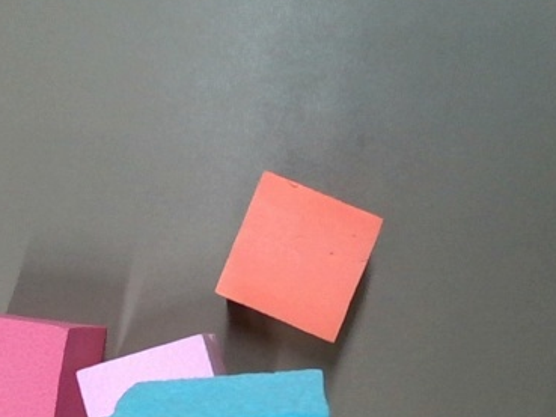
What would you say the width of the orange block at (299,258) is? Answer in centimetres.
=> That'd be about 5.8cm.
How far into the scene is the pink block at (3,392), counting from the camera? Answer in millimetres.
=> I'd estimate 265mm.
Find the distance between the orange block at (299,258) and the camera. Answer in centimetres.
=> The orange block at (299,258) sits about 26.7cm away.
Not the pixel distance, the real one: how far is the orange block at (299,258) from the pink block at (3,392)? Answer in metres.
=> Somewhere around 0.148m.
